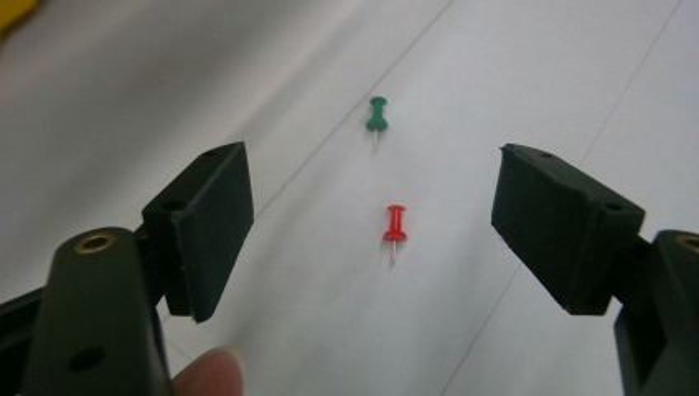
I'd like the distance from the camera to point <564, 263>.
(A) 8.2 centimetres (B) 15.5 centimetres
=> A
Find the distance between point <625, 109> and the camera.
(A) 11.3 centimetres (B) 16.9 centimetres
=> B
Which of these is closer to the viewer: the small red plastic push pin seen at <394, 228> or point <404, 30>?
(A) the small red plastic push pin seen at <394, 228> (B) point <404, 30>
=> A
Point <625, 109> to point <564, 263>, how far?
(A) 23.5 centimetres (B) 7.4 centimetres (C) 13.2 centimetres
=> C
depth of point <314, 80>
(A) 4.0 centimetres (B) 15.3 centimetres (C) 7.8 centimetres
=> B
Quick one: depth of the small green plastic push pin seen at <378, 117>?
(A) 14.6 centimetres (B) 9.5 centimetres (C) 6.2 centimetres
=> A
